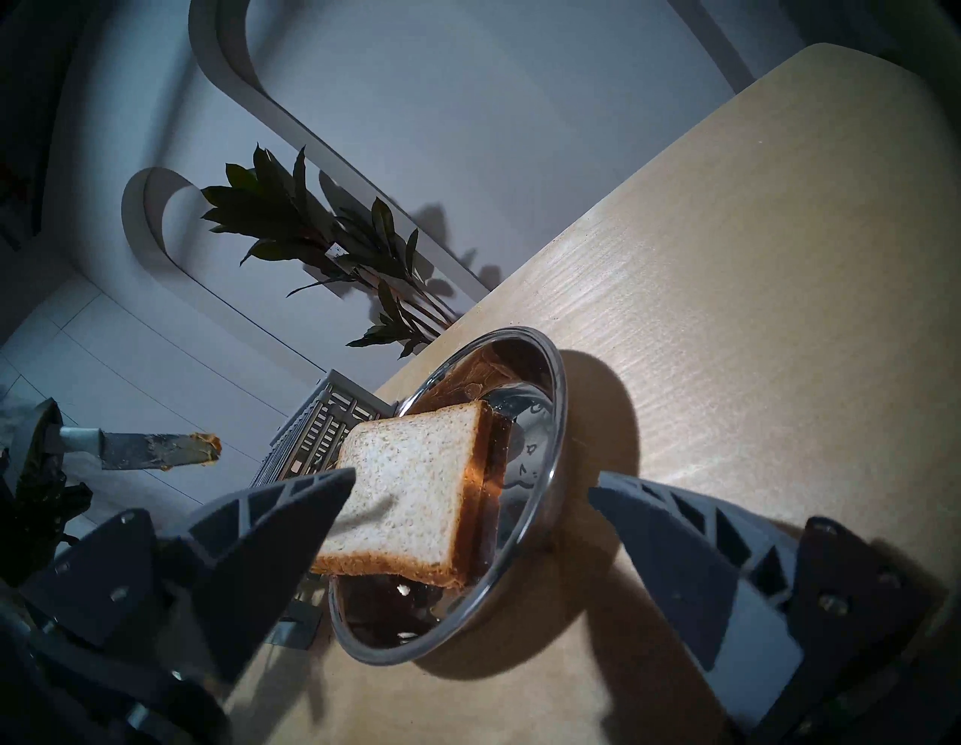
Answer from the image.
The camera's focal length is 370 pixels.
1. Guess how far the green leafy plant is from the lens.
149.7 cm
